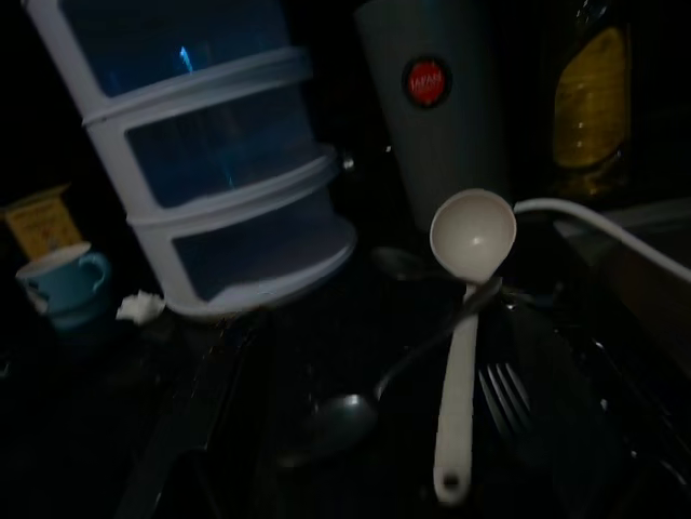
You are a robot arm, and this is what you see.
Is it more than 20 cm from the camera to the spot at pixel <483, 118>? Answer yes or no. yes
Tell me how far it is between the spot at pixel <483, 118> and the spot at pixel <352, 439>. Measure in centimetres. 31.7 cm
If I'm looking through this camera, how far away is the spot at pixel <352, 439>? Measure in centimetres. 24.5 cm
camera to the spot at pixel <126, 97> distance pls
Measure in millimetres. 358 mm
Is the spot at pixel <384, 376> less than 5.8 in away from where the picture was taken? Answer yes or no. no
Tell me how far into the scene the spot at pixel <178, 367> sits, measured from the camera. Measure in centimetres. 38.4 cm
